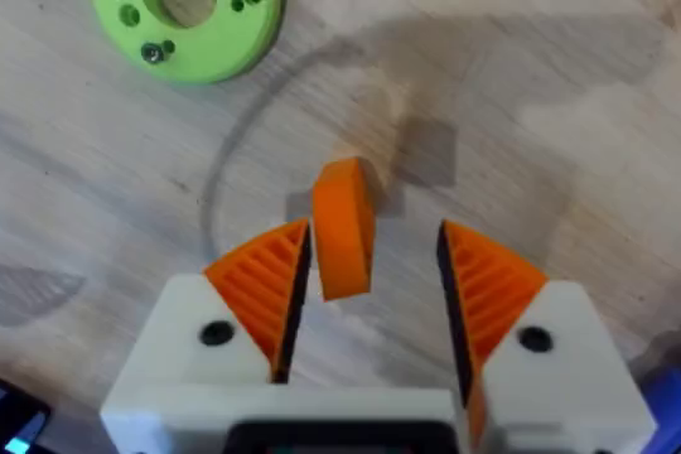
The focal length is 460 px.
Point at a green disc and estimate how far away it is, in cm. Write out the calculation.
Location: (204, 52)
Opposite edges: (114, 41), (271, 41)
Size in pixels = 271 − 114 = 157 px
Actual size ≈ 7.6 cm
Distance from the camera = focal length × actual size ÷ size in pixels = 460 × 7.6 ÷ 157 = 22.3 cm
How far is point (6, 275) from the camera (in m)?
0.291
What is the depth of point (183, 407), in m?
0.118
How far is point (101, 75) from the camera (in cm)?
24.9
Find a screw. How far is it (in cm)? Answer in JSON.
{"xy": [216, 334], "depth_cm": 15.1}
